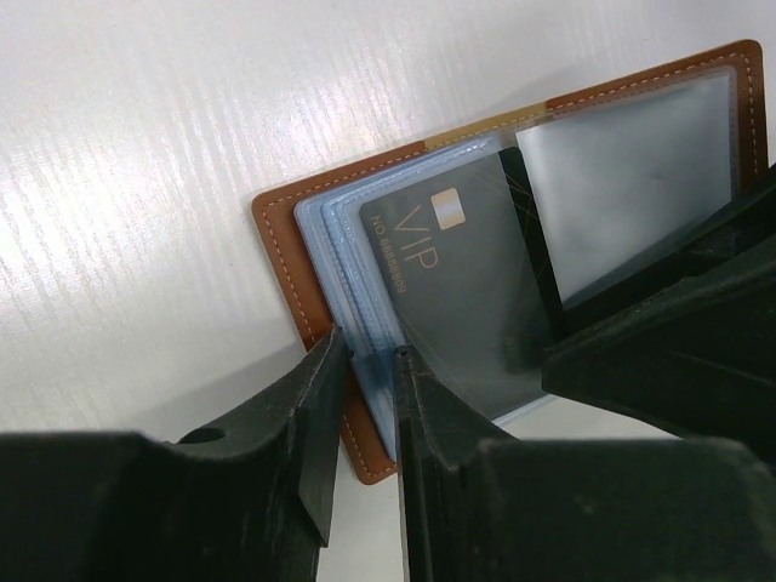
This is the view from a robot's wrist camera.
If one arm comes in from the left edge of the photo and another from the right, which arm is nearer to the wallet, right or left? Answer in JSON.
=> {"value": "right"}
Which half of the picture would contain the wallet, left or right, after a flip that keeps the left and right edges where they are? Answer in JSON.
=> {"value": "right"}
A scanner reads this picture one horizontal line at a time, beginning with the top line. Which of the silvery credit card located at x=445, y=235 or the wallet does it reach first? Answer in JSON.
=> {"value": "the wallet"}
